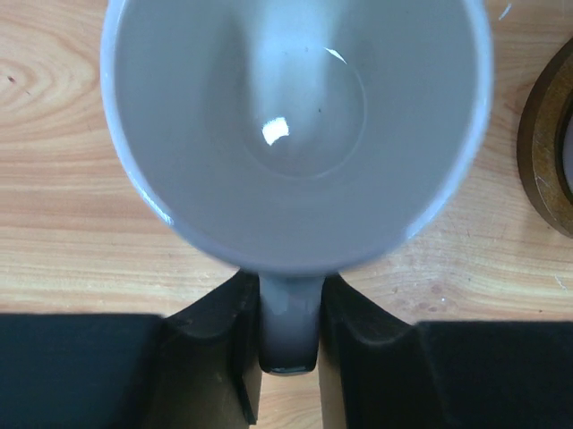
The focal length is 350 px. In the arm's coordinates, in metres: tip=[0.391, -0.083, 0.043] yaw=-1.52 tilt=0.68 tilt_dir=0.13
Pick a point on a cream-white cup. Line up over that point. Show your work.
Cream-white cup: at (296, 125)
Spot straight below the gripper: (290, 261)
Gap right in the image ≈ 0.001 m
Gap up in the image ≈ 0.056 m
Image right, in the arm's axes = (cos(yaw), sin(yaw)) = (cos(-1.52), sin(-1.52)) = (0.051, -0.999)
Image up, in the arm's axes = (-sin(yaw), cos(yaw)) = (0.999, 0.051)
Move = gap right · image right + gap up · image up = 0.001 · (0.051, -0.999) + 0.056 · (0.999, 0.051) = (0.056, 0.002) m
New position = tip + move = (0.391, -0.083) + (0.056, 0.002) = (0.447, -0.081) m
Length of the move = √(0.056² + 0.002²) = 0.056 m
Already lined up (within 0.02 m)? 0.056 ≥ 0.02, so no
